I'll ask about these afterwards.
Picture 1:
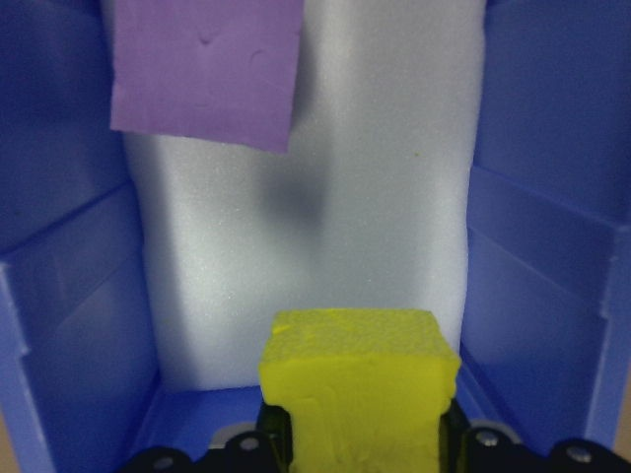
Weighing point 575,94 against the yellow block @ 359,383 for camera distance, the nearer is the yellow block @ 359,383.
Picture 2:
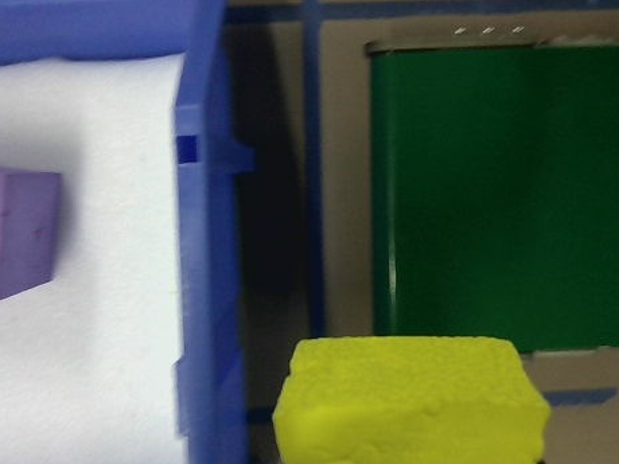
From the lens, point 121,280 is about 35.4cm away.
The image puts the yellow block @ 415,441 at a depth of 13.0cm.
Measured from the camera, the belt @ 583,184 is 29.7cm away.
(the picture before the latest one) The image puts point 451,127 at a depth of 22.5cm.
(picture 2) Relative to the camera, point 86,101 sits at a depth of 34.9cm.
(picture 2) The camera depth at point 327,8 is 36.4cm.
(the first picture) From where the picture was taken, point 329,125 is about 22.1cm away.
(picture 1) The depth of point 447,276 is 24.9cm.
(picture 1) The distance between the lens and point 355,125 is 22.2cm.
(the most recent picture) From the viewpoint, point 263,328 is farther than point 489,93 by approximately 8.6cm.
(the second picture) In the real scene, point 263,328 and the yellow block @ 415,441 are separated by 25.8cm, point to point.
